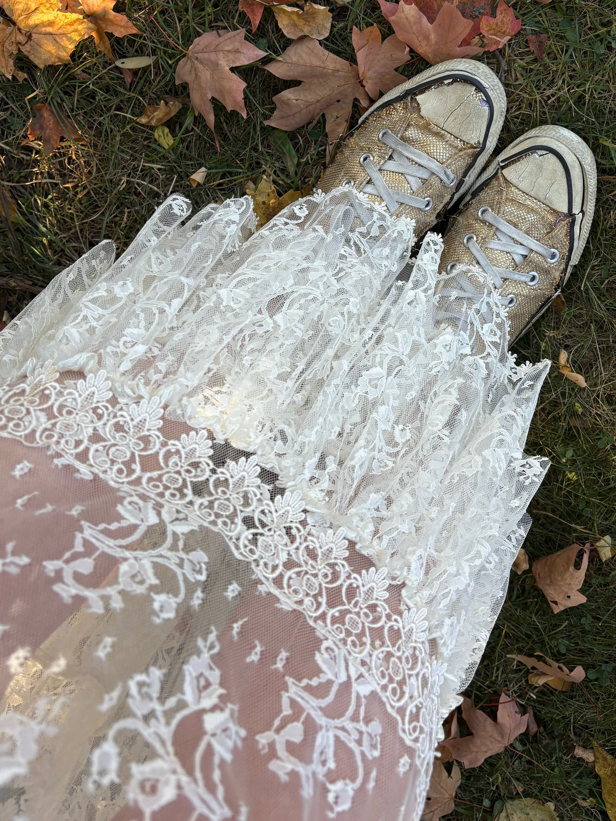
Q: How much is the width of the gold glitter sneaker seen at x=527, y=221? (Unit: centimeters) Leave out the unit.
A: 11.0
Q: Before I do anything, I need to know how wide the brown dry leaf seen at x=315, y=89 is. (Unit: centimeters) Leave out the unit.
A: 8.8
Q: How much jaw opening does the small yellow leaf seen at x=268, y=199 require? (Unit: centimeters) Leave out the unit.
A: 5.0
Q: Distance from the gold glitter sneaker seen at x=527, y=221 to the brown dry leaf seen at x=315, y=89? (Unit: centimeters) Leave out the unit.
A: 21.7
